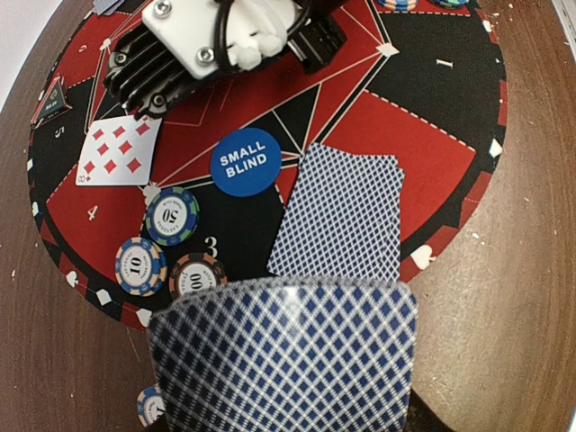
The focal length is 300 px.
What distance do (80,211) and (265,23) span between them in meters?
0.207

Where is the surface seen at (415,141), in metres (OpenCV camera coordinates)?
(0.078, -0.054, 0.182)

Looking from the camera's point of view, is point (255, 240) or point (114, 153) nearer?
point (255, 240)

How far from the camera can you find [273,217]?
0.186 m

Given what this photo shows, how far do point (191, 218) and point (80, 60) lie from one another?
26.2cm

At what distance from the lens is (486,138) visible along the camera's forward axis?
17.6cm

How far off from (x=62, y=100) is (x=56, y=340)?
23.5cm

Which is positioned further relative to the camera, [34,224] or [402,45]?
[34,224]

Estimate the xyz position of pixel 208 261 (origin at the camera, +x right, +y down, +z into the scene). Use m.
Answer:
(-0.053, 0.022, 0.177)

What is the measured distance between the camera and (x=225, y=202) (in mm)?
192

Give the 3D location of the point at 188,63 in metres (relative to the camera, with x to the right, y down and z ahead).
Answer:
(-0.039, -0.058, 0.094)

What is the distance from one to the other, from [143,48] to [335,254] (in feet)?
0.466

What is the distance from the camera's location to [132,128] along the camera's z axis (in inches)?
8.41

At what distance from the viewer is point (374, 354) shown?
60mm

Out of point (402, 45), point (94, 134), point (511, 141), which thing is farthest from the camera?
point (94, 134)

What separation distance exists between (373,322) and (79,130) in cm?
29.8

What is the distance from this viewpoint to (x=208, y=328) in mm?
57

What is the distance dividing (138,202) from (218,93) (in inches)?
3.97

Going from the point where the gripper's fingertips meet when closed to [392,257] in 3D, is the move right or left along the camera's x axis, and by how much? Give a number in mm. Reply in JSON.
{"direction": "right", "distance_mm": 55}

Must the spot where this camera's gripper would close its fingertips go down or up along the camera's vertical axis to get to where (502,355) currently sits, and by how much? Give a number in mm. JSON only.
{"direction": "down", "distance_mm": 32}

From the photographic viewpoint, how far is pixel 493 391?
15.0cm

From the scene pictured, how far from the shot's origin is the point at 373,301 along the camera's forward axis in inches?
2.37

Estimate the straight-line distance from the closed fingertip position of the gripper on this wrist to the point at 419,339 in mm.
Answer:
104

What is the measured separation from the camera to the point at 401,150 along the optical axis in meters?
0.182

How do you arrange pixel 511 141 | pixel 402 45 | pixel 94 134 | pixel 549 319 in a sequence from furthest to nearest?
pixel 94 134, pixel 402 45, pixel 511 141, pixel 549 319

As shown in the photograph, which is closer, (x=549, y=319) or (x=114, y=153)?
(x=549, y=319)

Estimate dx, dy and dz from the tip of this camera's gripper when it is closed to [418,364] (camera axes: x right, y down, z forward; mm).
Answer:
(74, 32, 69)
